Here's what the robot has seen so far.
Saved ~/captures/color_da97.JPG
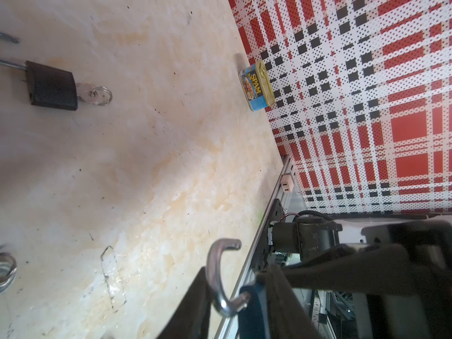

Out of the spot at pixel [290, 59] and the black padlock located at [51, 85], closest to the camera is the black padlock located at [51, 85].
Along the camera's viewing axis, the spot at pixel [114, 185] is 0.20 m out.
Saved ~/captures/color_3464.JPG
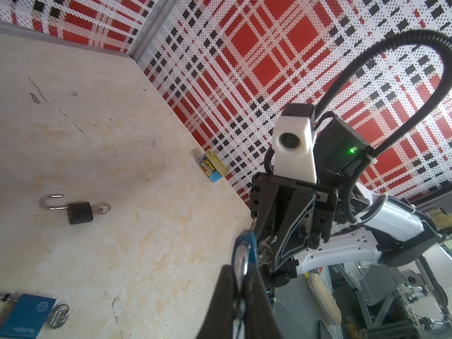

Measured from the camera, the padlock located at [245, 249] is 0.10 m away.
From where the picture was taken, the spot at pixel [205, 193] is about 0.60 m away.
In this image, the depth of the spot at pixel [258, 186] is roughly 0.23 m.
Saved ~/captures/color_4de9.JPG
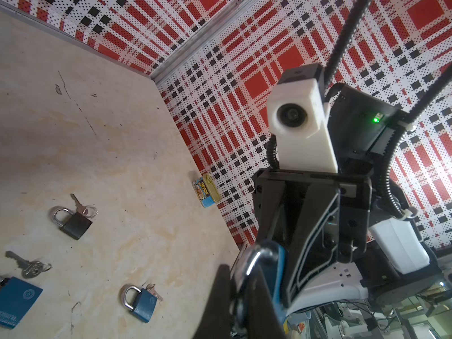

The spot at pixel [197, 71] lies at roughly 0.77 m from the camera.
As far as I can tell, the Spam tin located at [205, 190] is 0.64 m from the camera.
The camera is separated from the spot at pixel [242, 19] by 0.69 m.
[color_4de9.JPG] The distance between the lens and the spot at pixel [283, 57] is 0.66 m.
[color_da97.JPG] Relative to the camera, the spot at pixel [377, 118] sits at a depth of 0.49 m.
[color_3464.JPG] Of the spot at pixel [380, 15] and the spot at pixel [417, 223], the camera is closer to the spot at pixel [417, 223].
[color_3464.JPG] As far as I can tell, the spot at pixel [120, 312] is 0.30 m from the camera.
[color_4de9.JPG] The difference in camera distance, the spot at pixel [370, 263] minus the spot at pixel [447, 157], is -0.16 m.
